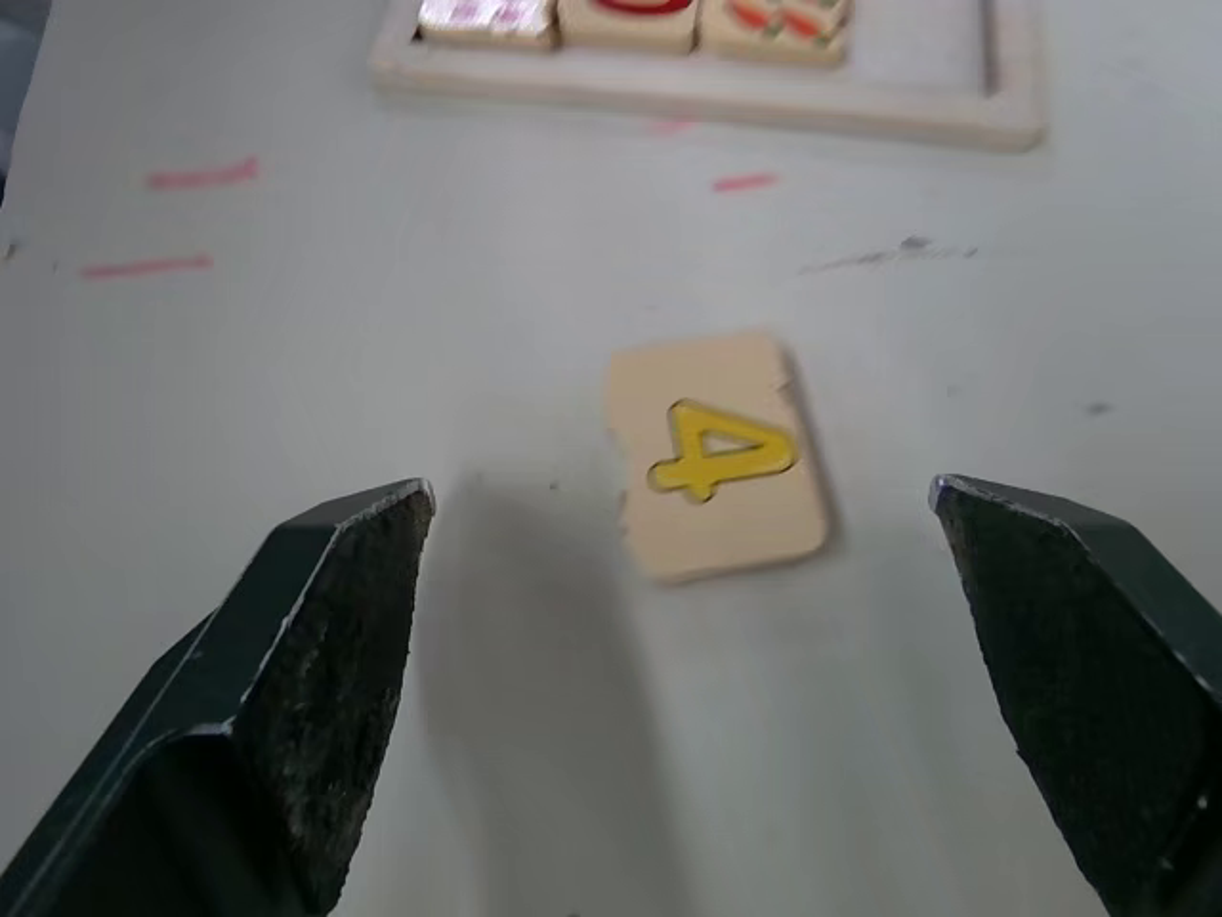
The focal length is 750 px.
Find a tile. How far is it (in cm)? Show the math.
Pixel: (722, 497)
Edges: (627, 470), (809, 436)
Span in the image = √((809 − 627)² + (470 − 436)²) = 185 px
Real span ≈ 2.7 cm
Distance = focal length × real span / span in the image = 750 × 2.7 / 185 = 10.9 cm
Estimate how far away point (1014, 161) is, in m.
0.13
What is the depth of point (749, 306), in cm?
12.1
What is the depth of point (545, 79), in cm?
14.2
